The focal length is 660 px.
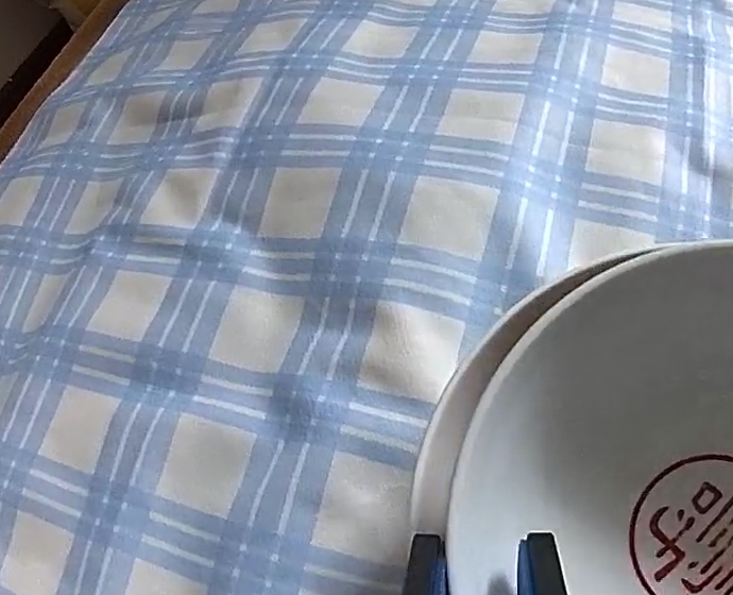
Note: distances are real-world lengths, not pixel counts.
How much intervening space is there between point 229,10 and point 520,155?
0.207 m

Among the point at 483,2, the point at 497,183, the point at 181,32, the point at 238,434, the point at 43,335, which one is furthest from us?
the point at 181,32

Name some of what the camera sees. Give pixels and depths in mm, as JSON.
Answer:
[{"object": "blue-checked cloth", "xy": [282, 173], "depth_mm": 253}]

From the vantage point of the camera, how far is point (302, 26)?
30.8 cm

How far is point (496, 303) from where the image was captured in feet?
0.689

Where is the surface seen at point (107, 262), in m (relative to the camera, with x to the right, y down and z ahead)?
(-0.108, -0.017, 0.260)

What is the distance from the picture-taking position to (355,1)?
31.4 centimetres

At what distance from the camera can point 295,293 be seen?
22.8 cm

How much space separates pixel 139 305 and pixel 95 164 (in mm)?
102

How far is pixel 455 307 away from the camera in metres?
0.210

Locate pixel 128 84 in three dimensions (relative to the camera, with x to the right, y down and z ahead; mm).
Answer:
(-131, -116, 326)

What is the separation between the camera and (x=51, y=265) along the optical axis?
0.898 feet

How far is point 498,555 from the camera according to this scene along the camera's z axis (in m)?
0.111

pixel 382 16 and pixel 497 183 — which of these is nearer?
pixel 497 183

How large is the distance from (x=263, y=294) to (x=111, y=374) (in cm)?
6.5

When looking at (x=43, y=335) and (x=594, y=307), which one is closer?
(x=594, y=307)

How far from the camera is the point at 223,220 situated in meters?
0.253

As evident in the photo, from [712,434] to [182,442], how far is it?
160 millimetres
